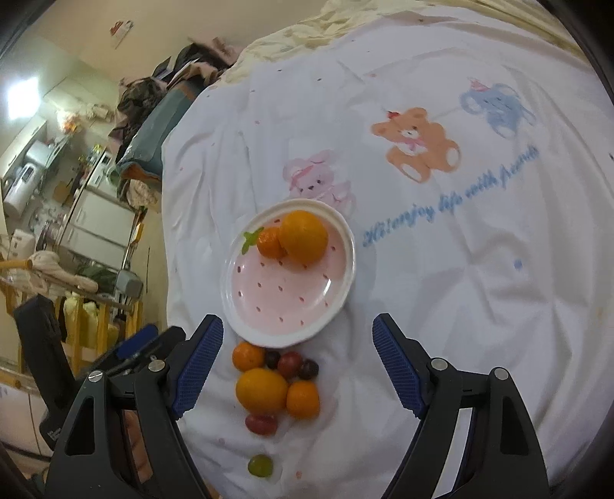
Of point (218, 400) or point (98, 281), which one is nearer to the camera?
point (218, 400)

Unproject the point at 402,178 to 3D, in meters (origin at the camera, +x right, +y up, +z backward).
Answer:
(0.124, 0.092, -0.253)

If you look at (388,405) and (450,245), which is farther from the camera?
(450,245)

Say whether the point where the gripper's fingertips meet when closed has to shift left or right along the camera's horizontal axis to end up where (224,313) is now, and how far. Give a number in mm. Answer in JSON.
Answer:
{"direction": "left", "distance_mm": 109}

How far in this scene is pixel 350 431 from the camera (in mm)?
185

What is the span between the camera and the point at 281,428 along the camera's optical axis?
0.225 metres

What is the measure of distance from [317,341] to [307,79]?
54.2 centimetres

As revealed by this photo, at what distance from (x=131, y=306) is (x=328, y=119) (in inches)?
62.01

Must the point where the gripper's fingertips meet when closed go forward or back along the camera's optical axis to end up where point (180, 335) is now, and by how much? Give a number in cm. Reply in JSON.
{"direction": "forward", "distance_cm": 4.2}

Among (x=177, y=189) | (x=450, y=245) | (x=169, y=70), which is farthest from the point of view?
(x=169, y=70)

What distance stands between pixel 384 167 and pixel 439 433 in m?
0.287

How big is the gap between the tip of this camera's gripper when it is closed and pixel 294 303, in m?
0.164

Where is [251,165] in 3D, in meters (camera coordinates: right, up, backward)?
(-0.081, 0.156, -0.386)

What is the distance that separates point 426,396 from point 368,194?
250mm

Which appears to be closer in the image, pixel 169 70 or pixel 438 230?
pixel 438 230

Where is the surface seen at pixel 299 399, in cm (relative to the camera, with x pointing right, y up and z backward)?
(0.2, -14.5, -20.9)

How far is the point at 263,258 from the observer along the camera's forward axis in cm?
34.5

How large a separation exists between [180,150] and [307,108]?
0.330 m

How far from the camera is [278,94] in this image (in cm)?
46.2

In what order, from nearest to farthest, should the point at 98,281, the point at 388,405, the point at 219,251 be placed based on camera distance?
the point at 388,405 → the point at 219,251 → the point at 98,281

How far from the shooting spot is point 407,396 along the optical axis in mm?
70

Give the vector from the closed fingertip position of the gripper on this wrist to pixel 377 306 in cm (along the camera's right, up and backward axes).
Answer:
(7.9, -1.4, -9.6)

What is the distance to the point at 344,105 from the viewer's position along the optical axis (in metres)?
0.350

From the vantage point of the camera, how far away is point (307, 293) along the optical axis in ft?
0.945

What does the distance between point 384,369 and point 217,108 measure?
0.723 m

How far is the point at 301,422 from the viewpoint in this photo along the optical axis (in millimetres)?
220

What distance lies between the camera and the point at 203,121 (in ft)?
1.789
